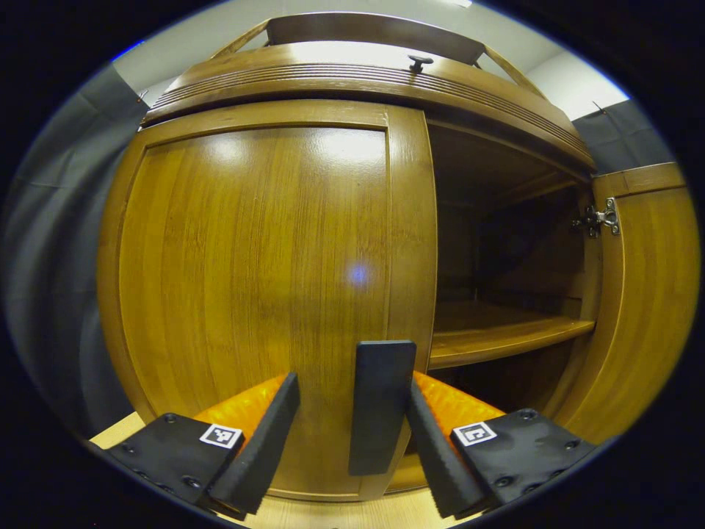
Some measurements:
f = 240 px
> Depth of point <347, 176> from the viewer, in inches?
about 6.0 inches
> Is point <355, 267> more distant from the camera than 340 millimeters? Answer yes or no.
no
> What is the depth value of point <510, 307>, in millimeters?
about 366 millimeters
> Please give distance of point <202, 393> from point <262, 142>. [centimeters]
about 23.1 centimeters
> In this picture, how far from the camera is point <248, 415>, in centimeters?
about 7.8 centimeters
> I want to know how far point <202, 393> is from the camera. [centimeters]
about 13.5 centimeters
